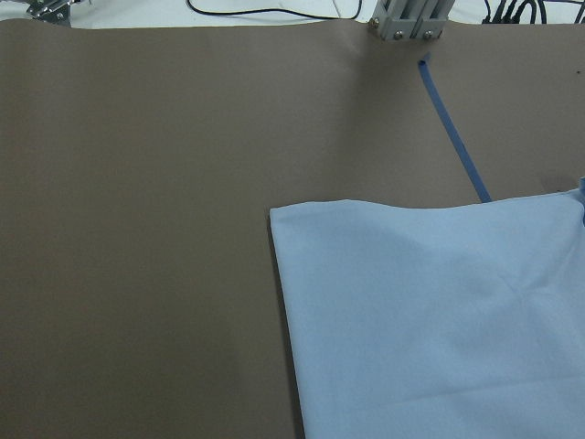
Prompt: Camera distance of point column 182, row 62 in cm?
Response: About 36.7 cm

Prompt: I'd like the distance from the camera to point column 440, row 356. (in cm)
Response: About 27.4 cm

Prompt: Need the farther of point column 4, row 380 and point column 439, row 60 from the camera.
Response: Point column 439, row 60

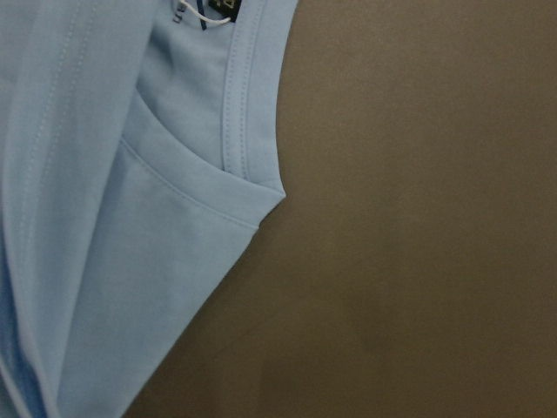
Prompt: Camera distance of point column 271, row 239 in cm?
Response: About 17.9 cm

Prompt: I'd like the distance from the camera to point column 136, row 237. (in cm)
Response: About 16.6 cm

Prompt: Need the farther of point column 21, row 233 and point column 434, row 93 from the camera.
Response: Point column 434, row 93

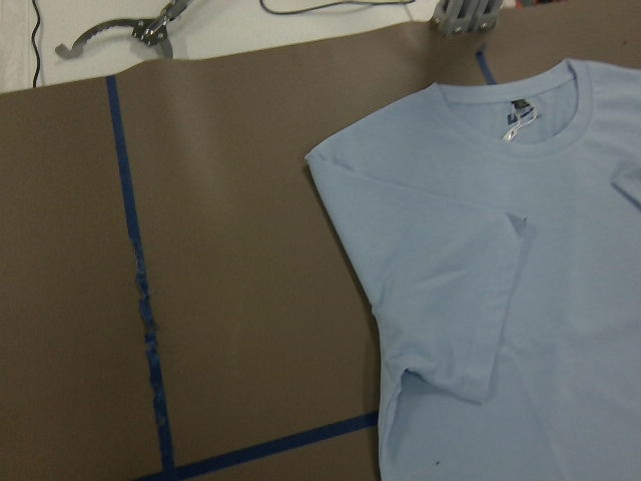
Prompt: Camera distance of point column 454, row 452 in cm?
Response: About 36.6 cm

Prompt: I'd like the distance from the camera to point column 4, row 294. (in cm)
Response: About 39.6 cm

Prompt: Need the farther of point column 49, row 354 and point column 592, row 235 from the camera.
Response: Point column 592, row 235

